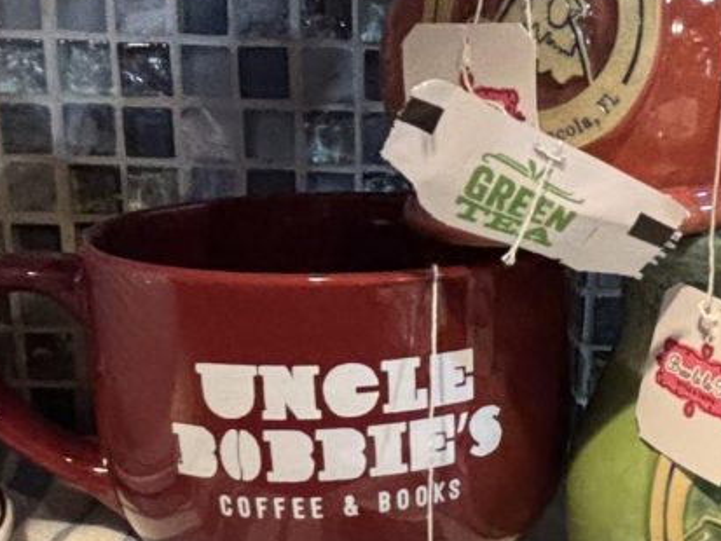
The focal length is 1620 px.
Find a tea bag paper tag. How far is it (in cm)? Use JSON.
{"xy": [524, 184], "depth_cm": 30.7}
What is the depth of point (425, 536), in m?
0.352
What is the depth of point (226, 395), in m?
0.342
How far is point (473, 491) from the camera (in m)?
0.353
